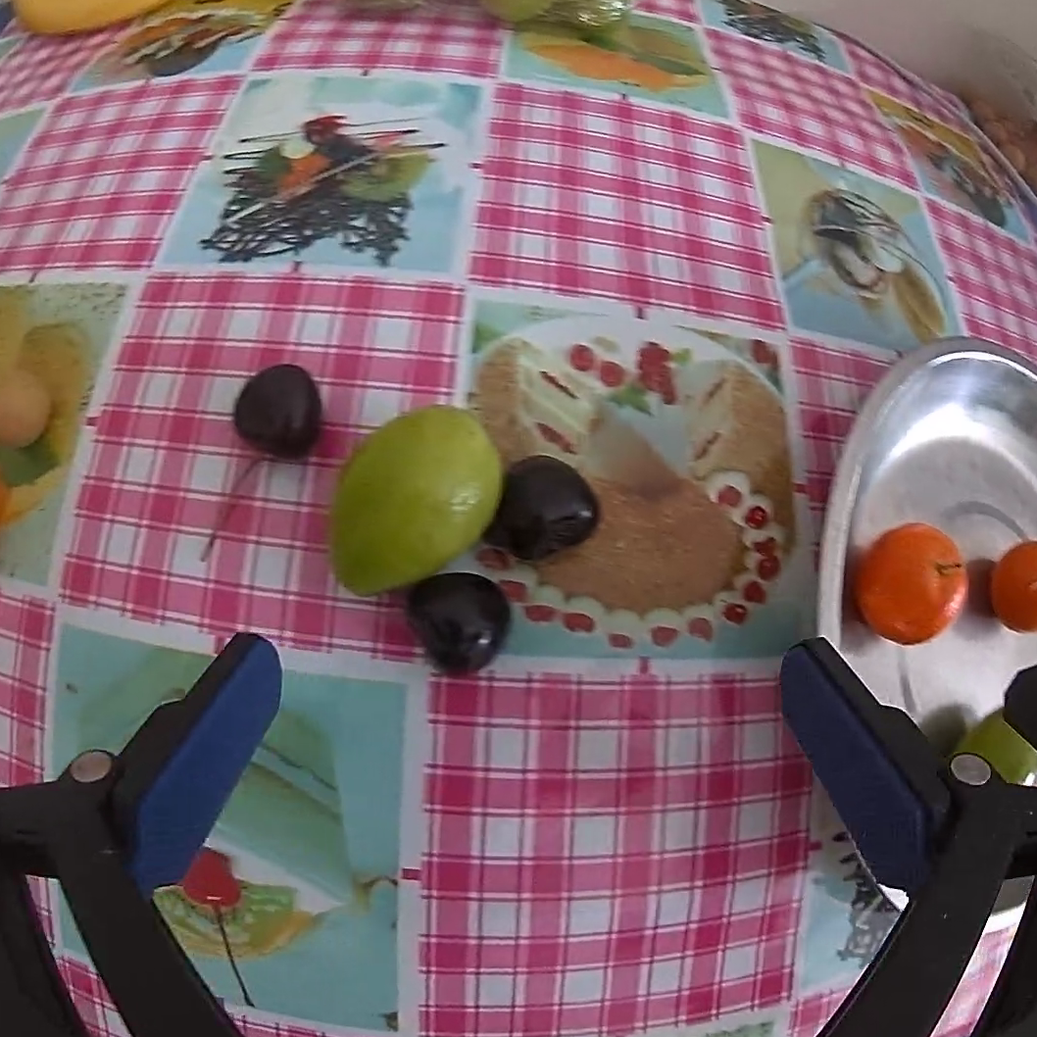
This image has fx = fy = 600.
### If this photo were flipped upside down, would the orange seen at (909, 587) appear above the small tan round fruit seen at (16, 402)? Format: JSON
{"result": "yes"}

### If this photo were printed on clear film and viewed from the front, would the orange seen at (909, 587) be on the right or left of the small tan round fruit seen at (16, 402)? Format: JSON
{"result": "right"}

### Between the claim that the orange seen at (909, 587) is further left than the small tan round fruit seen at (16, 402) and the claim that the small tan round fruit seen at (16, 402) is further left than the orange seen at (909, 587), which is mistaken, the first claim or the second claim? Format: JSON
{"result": "the first claim"}

